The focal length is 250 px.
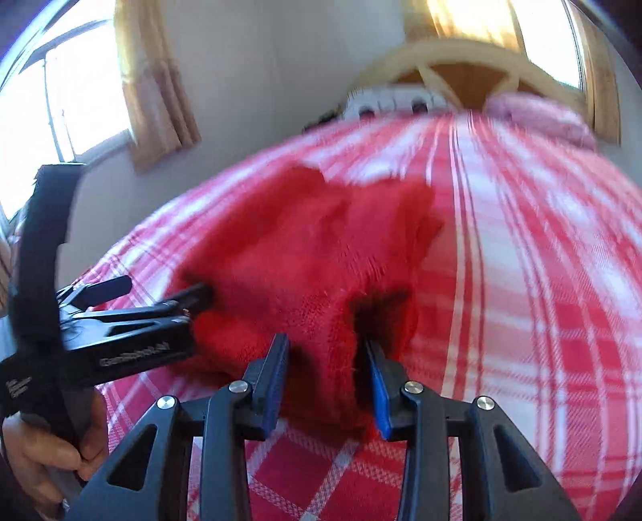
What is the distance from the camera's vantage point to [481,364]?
0.393 ft

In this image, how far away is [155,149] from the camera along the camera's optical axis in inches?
37.33

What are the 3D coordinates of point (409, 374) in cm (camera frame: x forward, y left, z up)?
(12.7, -4.9, -5.6)

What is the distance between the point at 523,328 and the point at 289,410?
162 mm

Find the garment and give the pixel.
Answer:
(321,256)

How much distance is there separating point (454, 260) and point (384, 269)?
0.11 m

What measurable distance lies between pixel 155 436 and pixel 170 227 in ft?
1.42

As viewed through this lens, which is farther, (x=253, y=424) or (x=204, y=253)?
(x=204, y=253)

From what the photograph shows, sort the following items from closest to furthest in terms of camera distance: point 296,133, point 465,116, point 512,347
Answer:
point 512,347, point 465,116, point 296,133

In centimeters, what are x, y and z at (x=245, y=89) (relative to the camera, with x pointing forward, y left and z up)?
(132.5, 55.6, 132.9)

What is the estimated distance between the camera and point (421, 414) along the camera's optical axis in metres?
0.06

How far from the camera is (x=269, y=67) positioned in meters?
1.40

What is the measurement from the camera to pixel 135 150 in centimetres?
89.3

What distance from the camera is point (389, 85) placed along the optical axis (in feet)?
4.13

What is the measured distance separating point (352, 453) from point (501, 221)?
0.27 m

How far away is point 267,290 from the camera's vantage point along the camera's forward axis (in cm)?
13.2

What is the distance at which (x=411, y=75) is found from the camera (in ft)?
3.71

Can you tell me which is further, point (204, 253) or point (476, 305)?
point (204, 253)
